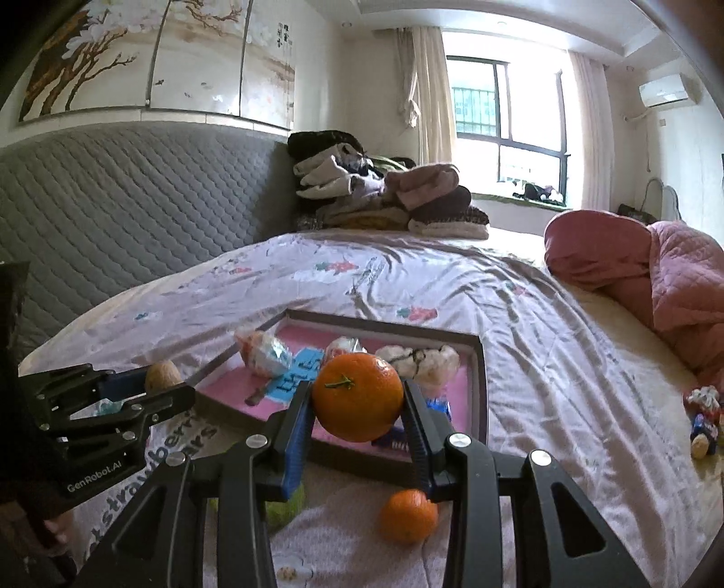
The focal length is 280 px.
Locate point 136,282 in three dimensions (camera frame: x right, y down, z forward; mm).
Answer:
(-666, -103, 631)

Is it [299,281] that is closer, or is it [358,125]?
[299,281]

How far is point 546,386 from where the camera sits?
10.75 inches

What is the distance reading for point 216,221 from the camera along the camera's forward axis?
36.84 inches

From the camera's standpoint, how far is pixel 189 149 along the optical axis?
2.448 feet

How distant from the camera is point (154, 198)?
2.147ft

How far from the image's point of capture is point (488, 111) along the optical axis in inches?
96.53

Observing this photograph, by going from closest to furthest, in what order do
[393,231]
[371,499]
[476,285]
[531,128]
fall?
[371,499] → [476,285] → [393,231] → [531,128]

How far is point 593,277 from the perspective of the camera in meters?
0.56

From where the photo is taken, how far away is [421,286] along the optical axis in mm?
589

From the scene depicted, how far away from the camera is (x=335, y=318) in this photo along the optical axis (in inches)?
16.65

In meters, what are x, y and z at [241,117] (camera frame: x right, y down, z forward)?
(-0.666, -1.122, 1.167)

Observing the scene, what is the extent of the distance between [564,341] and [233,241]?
1.14 metres

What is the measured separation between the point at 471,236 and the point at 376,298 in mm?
841

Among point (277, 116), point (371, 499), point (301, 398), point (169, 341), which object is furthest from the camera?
point (277, 116)

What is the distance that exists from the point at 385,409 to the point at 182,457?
0.07 m

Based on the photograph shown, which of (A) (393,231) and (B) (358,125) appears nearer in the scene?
(A) (393,231)

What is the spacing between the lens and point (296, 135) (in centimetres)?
132.6

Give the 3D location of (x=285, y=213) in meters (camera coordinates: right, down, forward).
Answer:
(-0.379, -0.531, 1.328)

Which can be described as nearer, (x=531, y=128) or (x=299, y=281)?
(x=299, y=281)

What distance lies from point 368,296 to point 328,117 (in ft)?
7.85

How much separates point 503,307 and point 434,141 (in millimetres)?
2371

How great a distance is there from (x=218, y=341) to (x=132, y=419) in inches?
12.20
